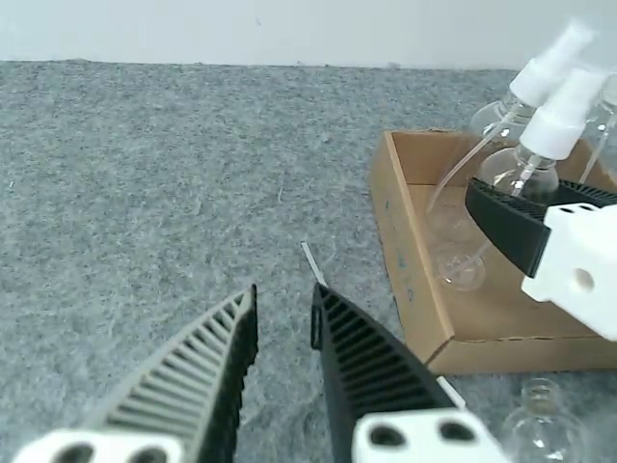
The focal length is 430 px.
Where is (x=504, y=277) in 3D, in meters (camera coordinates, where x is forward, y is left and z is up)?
(0.303, -0.137, -0.030)

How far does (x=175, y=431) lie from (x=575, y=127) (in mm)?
206

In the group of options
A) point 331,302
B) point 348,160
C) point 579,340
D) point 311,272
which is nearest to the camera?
point 331,302

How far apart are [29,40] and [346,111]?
0.953 feet

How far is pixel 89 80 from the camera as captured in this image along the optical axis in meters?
0.389

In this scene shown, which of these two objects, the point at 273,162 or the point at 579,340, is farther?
the point at 273,162

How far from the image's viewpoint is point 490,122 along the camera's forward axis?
0.259m

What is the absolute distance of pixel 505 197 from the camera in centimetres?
21.6

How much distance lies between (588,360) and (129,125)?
36.4 centimetres

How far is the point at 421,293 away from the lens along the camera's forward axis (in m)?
0.239

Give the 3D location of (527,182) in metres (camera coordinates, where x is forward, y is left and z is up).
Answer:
(0.225, -0.113, 0.026)

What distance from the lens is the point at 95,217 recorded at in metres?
0.296

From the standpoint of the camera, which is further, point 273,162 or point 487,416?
point 273,162

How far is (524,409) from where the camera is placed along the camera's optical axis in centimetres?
24.6

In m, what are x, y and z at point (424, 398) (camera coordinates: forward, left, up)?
(0.087, -0.023, -0.033)

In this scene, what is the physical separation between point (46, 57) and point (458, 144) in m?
0.372

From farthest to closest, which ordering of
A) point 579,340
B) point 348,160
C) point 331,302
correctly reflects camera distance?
point 348,160, point 579,340, point 331,302

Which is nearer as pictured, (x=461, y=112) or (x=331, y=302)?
(x=331, y=302)

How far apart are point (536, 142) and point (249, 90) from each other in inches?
10.79

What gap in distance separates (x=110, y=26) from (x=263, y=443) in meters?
0.369

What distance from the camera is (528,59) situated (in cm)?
48.7

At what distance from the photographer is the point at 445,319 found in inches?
8.51

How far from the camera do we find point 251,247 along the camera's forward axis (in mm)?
295
